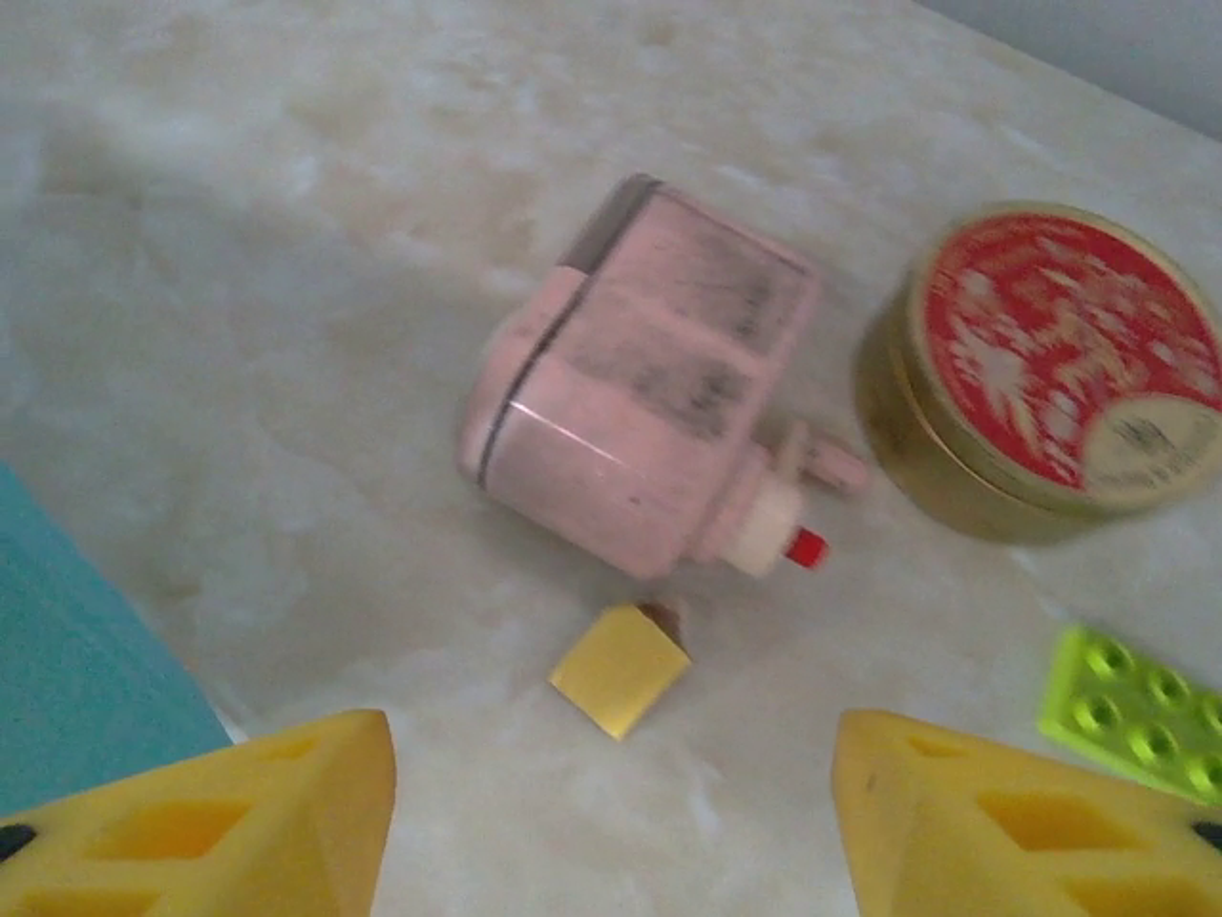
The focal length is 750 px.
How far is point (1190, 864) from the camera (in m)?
0.06
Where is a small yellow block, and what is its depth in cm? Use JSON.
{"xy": [617, 669], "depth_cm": 19.1}
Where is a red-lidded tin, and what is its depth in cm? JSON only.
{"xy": [1041, 363], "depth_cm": 20.3}
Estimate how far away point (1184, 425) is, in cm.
20.1
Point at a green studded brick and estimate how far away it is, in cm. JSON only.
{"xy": [1138, 705], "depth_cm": 20.0}
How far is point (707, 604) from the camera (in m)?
0.21
